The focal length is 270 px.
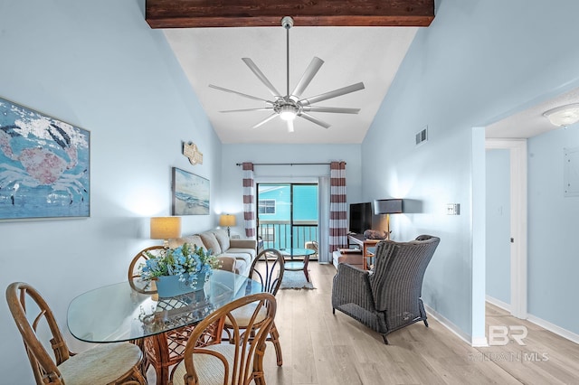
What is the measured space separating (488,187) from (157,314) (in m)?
3.95

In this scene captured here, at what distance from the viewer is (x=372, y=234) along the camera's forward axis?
4.55 meters

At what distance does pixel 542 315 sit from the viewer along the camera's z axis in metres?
2.85

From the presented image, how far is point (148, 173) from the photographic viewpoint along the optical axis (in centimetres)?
327

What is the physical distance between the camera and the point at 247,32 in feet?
12.1

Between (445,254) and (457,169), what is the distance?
95 centimetres

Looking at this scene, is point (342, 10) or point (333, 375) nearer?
point (333, 375)

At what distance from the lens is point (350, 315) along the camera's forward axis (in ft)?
9.62

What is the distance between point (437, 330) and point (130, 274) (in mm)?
3044

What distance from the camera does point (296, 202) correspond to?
22.4 ft

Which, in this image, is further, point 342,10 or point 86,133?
point 342,10

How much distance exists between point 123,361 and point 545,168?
13.0ft

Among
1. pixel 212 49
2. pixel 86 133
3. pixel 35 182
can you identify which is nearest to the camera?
pixel 35 182

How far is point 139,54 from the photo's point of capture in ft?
10.1

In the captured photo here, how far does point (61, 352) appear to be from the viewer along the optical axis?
4.83 ft

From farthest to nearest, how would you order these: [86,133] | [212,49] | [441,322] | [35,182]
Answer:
[212,49] > [441,322] > [86,133] > [35,182]

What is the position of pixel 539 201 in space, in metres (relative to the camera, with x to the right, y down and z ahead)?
(2.67, 0.09, 2.91)

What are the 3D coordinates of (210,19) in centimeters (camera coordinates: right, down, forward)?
(-94, -206, 325)

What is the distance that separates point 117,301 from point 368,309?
7.07ft

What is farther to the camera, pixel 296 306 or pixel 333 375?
pixel 296 306

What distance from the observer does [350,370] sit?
7.04 ft

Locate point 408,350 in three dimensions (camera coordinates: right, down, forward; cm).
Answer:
(107, 141, 245)

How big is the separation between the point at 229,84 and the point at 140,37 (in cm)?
162
